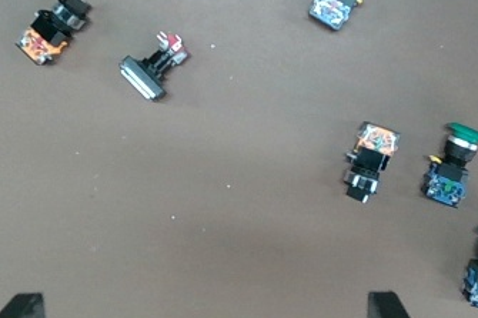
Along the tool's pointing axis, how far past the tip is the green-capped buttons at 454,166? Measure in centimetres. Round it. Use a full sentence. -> Projected onto the approach axis, the distance from the fingertips to the green-capped buttons at 454,166 comes to 37 cm.
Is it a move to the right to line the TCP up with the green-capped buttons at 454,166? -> Yes
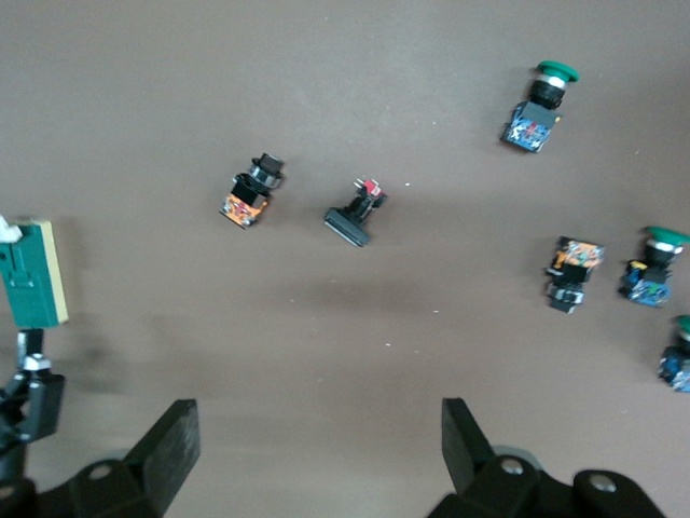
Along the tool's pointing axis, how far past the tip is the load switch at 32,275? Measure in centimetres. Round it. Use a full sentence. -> Projected onto the approach axis, the distance from the fingertips to the load switch at 32,275 comes to 30 cm.
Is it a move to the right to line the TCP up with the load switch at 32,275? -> No
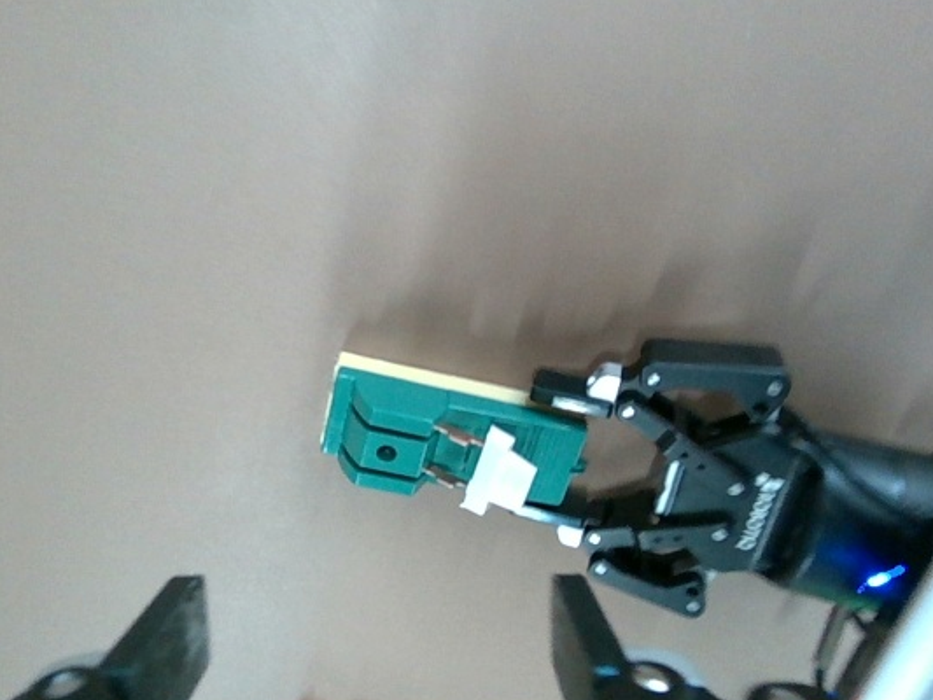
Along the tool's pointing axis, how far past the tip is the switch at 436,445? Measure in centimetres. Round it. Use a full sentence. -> Projected onto the approach axis, the distance from the fingertips to the switch at 436,445 comes to 14 cm.
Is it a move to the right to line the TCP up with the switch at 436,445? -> Yes
